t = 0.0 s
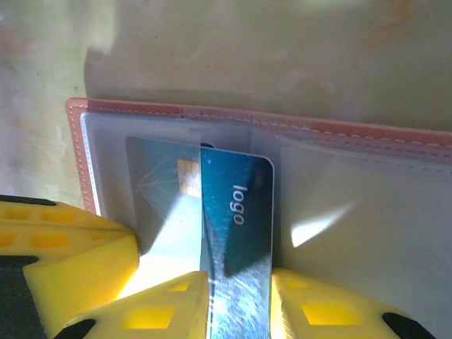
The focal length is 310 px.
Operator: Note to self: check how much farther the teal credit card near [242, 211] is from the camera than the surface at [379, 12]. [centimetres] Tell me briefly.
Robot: I'd say 2.3 cm.
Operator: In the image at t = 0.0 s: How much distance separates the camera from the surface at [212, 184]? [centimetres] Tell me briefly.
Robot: The surface at [212, 184] sits about 8.9 cm away.
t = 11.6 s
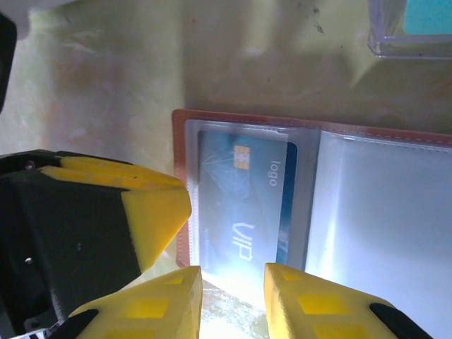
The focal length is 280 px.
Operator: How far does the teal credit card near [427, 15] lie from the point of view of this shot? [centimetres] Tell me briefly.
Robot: Roughly 8.1 cm.
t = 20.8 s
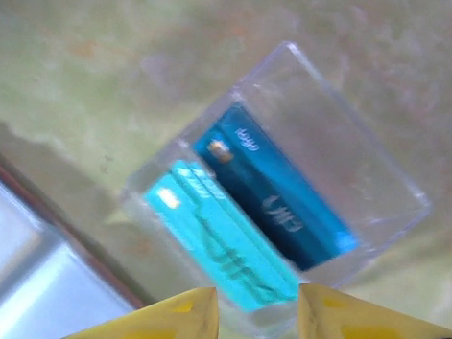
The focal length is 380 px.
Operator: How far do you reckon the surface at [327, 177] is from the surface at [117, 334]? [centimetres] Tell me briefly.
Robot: About 17.9 cm, straight-line.
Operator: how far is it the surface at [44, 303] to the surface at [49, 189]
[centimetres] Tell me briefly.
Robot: About 6.3 cm, straight-line.
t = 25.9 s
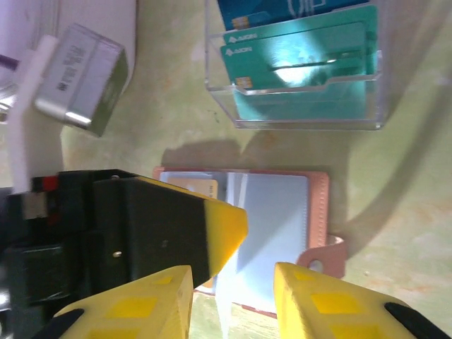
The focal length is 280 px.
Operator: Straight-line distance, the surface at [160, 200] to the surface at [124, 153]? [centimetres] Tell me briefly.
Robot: Roughly 19.7 cm.
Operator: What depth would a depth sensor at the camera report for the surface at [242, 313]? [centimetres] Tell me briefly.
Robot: Roughly 21.1 cm.
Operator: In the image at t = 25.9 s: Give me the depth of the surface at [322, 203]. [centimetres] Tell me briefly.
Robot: Around 17.7 cm.
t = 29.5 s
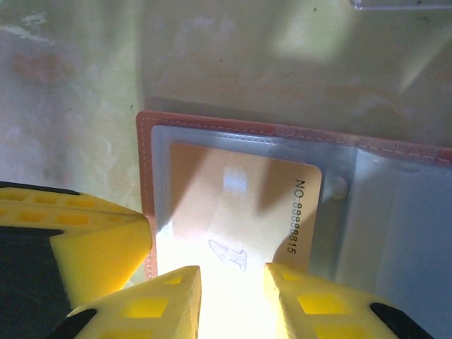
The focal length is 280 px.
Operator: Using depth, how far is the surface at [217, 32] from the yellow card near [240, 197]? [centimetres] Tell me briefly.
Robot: 5.7 cm or so.
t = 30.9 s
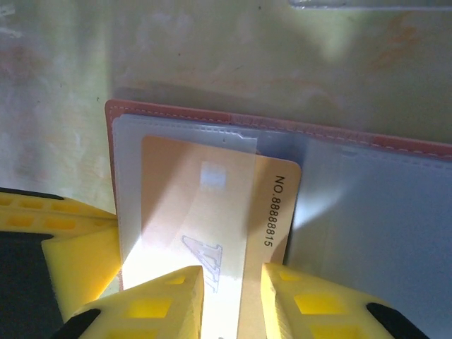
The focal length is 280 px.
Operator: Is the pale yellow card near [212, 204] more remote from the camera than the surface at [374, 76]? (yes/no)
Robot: Yes.
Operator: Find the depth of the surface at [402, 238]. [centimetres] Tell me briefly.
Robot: About 7.6 cm.
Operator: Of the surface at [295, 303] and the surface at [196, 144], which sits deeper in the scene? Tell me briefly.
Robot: The surface at [196, 144] is the more distant one.
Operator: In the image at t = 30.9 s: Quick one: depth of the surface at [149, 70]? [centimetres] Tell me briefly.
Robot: About 10.8 cm from the camera.
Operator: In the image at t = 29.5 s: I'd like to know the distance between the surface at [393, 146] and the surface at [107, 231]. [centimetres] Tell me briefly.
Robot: About 9.2 cm apart.
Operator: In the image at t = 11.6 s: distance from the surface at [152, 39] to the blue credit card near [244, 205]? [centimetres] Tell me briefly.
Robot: Around 11.0 cm.
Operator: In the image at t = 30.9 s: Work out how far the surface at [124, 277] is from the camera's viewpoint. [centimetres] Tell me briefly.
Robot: 12.3 cm.
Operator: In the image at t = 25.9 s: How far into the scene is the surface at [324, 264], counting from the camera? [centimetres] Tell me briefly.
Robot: Close to 14.8 cm.
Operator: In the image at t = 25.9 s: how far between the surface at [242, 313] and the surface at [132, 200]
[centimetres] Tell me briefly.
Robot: ~14.8 cm
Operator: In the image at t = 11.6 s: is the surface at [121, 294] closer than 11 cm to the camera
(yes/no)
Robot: Yes.
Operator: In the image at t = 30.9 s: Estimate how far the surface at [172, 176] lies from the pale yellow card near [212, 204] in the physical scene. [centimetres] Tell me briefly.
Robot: Estimated: 1.8 cm.
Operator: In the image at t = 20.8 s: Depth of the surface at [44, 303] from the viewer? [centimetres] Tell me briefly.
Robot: Estimated at 20.6 cm.
